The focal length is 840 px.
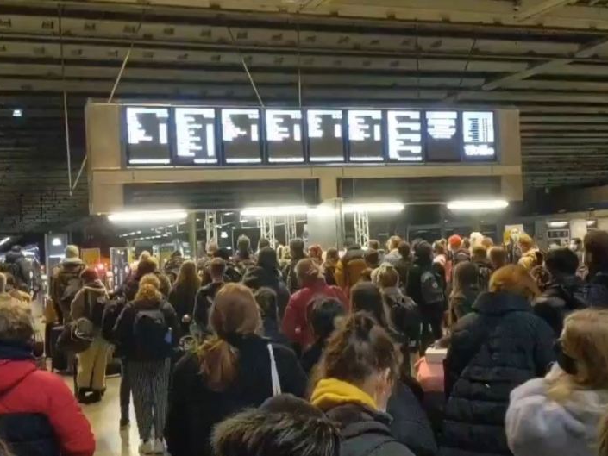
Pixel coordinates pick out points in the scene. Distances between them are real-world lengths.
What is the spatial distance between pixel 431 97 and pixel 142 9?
6741 millimetres

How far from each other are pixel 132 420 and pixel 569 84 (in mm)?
8926

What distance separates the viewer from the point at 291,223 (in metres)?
14.1

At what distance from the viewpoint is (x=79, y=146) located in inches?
578

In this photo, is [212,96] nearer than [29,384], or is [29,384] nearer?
[29,384]

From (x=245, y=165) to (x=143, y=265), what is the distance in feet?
5.43

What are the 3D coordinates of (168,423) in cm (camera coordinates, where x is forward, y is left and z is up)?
(353, 57, -83)

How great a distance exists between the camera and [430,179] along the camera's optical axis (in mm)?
7944

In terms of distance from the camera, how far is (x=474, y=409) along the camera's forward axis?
359 centimetres

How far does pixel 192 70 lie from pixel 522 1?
429 cm

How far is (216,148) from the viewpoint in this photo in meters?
7.08

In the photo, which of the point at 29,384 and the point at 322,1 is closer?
the point at 29,384

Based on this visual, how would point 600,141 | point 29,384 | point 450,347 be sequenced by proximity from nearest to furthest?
point 29,384 → point 450,347 → point 600,141

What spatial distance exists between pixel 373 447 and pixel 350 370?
2.10ft

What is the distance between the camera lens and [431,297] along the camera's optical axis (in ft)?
30.5

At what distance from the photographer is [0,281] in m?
7.00

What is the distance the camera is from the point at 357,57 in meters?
10.7

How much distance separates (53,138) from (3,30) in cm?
603

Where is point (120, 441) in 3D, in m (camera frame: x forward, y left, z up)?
(7.13, 1.58, -1.84)

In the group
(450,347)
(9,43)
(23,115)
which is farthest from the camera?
(23,115)

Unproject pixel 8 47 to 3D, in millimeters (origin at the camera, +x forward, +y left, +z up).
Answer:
(9029, 3229, 1968)

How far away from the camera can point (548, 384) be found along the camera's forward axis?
2.80 meters

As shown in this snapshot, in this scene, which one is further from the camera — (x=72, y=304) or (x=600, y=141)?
(x=600, y=141)
